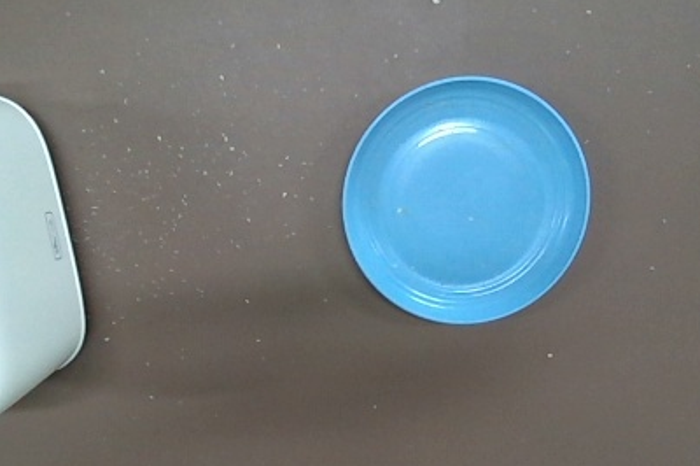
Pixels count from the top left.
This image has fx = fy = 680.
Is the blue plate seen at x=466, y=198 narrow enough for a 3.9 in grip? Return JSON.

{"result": false}

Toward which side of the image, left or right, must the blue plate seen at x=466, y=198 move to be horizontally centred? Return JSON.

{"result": "left"}

